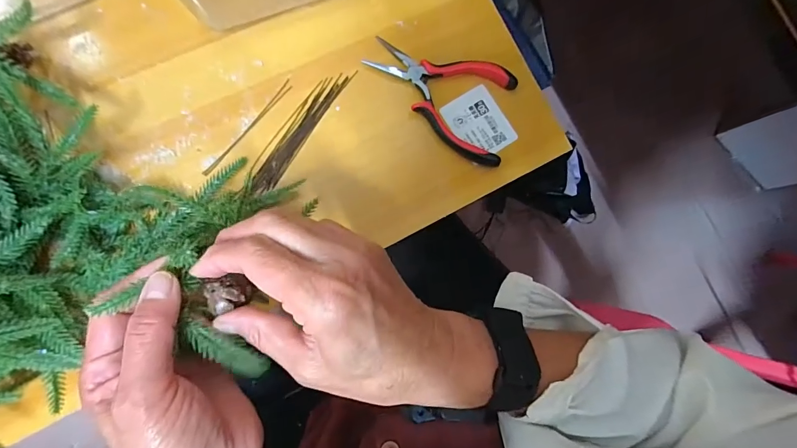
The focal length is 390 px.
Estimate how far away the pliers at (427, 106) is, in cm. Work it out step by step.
Edge pixels: (383, 46), (516, 78)
True span across the line of sight ~ 11.8 cm
Span in pixels = sqrt((516 - 383)**2 + (78 - 46)**2) = 137 px
Distance = focal length * true span / span in pixels = 390 * 11.8 / 137 = 33.6 cm
